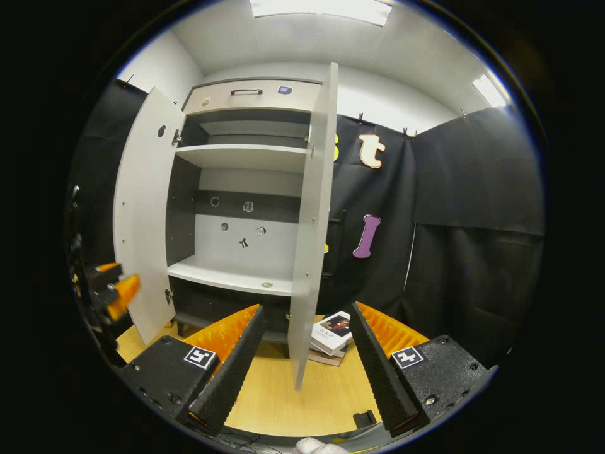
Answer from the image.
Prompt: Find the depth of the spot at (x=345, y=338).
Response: approx. 21.5 in

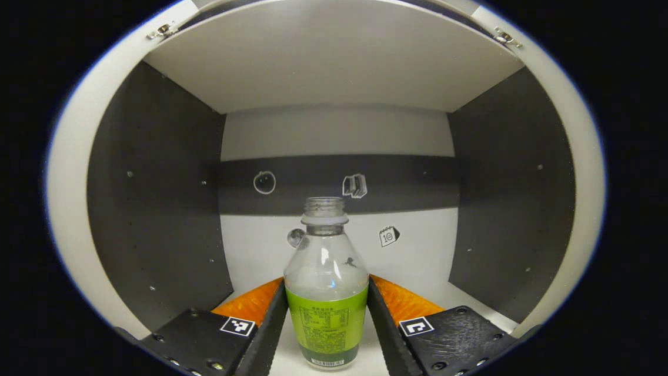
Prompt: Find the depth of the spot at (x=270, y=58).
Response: approx. 7.0 in

